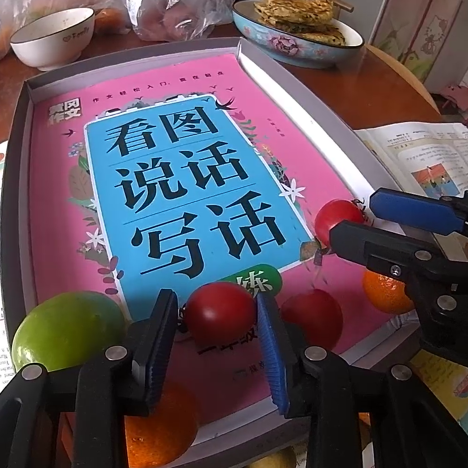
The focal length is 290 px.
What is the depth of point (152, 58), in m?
0.243
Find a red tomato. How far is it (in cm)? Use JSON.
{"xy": [221, 310], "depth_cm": 11.6}
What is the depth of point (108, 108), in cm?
22.0
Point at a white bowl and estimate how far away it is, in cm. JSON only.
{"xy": [50, 43], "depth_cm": 23.0}
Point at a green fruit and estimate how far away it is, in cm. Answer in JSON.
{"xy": [71, 327], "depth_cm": 8.9}
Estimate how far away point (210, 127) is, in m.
0.213
